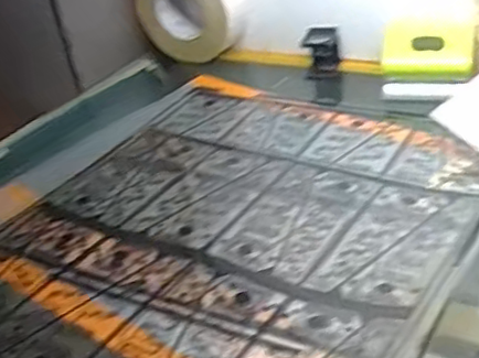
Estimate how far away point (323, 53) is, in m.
0.86
